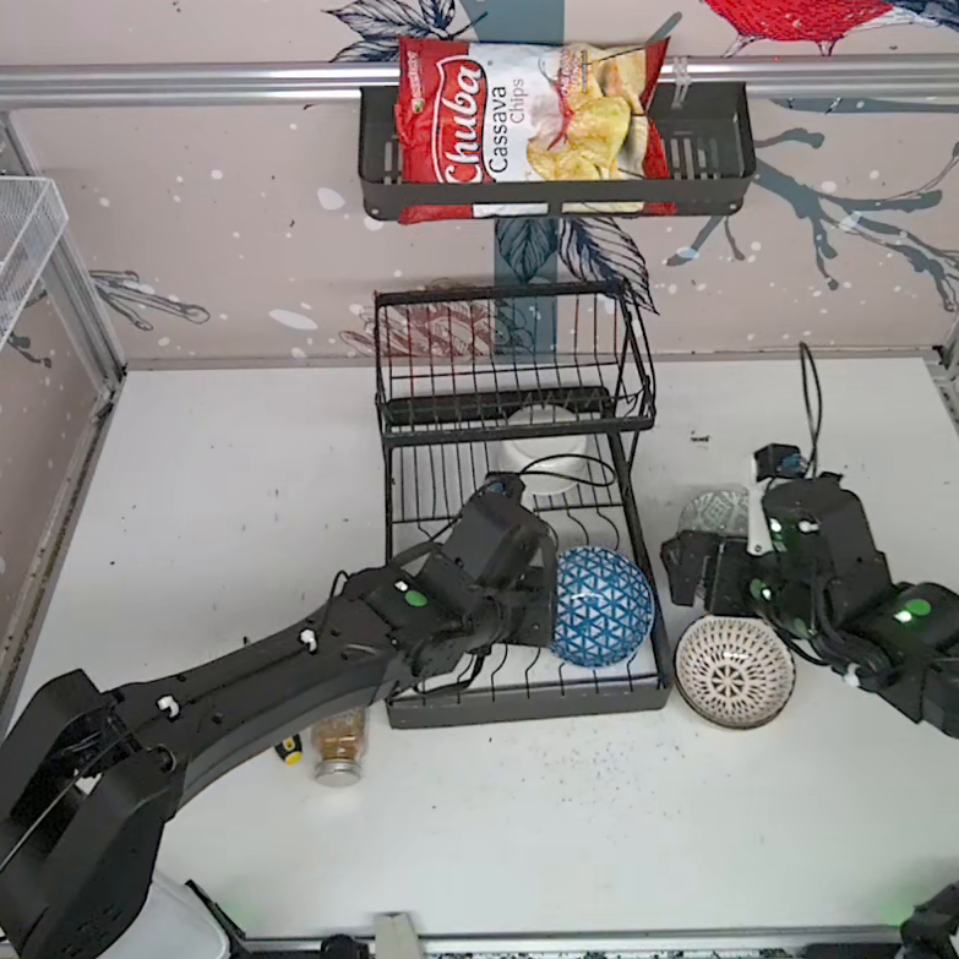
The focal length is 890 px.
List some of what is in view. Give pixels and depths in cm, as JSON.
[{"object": "red cassava chips bag", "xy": [467, 112], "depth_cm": 88.8}]
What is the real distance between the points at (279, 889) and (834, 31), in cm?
102.0
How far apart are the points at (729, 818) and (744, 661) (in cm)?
15.0
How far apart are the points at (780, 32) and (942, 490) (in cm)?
57.5
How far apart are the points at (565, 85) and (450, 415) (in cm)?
42.1
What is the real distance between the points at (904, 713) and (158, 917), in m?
0.49
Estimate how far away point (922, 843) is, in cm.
82.5
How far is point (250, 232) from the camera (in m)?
1.13
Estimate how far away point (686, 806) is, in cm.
85.6
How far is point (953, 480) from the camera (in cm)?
110.8
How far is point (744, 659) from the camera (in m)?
0.91
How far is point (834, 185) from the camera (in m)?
1.08
